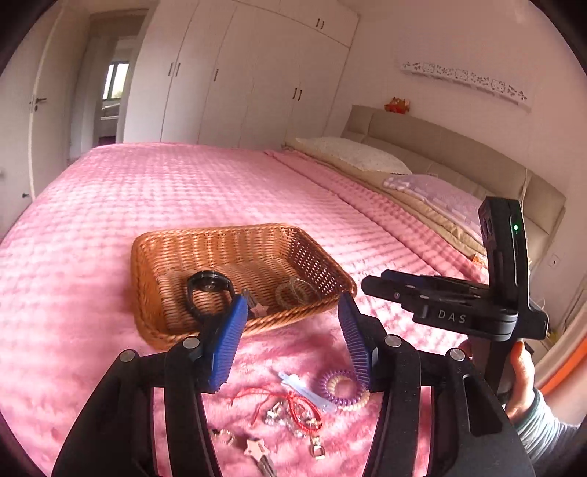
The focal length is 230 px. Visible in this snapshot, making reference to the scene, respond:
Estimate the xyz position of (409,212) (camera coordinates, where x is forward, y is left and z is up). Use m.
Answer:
(0.875, -0.497, 0.129)

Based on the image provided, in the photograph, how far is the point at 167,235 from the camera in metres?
0.294

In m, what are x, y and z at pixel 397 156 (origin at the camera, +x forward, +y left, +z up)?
(1.433, -0.757, 0.631)

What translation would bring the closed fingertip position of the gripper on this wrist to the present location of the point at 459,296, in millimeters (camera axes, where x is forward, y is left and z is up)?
(3, -125, -6)

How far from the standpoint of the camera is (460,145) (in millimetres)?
1067

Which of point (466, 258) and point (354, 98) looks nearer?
point (466, 258)

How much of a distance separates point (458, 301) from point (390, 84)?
2.213 meters

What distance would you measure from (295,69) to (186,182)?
196.3cm

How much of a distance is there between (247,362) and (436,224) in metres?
0.875

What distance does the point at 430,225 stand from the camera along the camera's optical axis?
800 millimetres

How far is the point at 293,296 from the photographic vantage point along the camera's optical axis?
1.070 feet

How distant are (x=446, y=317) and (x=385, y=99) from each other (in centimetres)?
217.7

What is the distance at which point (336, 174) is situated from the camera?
119.1 cm

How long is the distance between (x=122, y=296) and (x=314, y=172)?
1.080 m

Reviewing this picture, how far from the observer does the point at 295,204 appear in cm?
70.9

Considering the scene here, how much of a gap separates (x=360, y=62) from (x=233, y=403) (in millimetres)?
2727

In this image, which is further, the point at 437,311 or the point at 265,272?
the point at 265,272

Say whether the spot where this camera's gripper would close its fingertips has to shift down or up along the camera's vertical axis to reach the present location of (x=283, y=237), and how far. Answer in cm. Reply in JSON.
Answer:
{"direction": "up", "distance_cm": 4.5}

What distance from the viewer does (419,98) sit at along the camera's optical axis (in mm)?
1365

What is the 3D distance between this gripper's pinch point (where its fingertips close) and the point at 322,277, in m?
0.235

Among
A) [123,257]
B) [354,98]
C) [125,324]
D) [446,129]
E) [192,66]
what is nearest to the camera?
[125,324]

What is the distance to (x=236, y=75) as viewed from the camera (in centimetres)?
157.0

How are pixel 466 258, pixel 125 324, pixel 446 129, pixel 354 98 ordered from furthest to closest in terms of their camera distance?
pixel 354 98, pixel 446 129, pixel 466 258, pixel 125 324

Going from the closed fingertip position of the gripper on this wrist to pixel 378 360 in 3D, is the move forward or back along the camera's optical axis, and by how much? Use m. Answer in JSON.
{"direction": "back", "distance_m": 0.060}

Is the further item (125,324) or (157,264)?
(157,264)

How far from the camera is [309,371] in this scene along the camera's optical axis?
0.788ft

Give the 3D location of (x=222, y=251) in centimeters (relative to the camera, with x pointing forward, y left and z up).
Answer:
(35.6, 11.5, -1.5)
